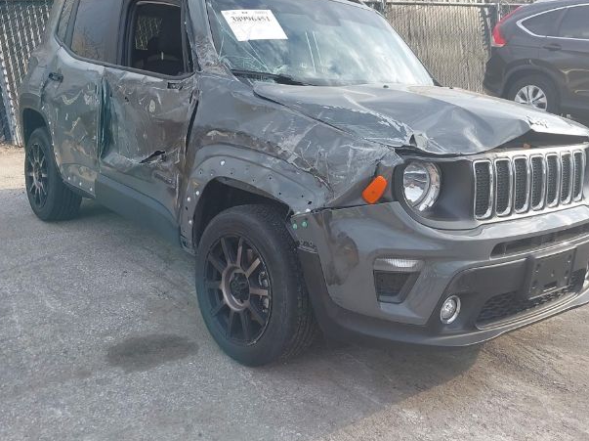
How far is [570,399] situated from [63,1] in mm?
4576

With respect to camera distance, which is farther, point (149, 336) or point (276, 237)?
point (149, 336)

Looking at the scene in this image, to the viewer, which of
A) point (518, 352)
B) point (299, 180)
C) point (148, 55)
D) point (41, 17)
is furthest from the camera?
point (41, 17)

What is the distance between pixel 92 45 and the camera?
184 inches

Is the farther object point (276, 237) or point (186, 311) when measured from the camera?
point (186, 311)

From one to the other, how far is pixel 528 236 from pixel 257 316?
4.24 ft

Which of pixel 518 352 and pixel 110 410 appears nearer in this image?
pixel 110 410

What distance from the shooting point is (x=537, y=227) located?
298cm

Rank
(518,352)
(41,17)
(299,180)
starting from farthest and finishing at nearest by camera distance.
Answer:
1. (41,17)
2. (518,352)
3. (299,180)

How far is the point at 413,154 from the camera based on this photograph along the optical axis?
2.77 metres

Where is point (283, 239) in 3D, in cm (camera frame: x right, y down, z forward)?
(-5, 8, 304)

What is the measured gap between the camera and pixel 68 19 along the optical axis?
203 inches

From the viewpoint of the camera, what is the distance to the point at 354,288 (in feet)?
9.29

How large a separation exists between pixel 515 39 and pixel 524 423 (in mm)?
7385

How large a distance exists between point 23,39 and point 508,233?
8.37m

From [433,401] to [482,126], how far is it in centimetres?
126

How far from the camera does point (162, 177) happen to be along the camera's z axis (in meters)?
3.87

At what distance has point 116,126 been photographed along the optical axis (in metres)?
4.27

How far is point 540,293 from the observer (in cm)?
303

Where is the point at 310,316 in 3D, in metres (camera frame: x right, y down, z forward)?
(0.07, 0.44, 3.09)

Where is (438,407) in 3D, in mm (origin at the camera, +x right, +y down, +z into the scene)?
(643, 834, 3045)

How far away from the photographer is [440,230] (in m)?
2.75

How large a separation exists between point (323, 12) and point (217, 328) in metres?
2.09
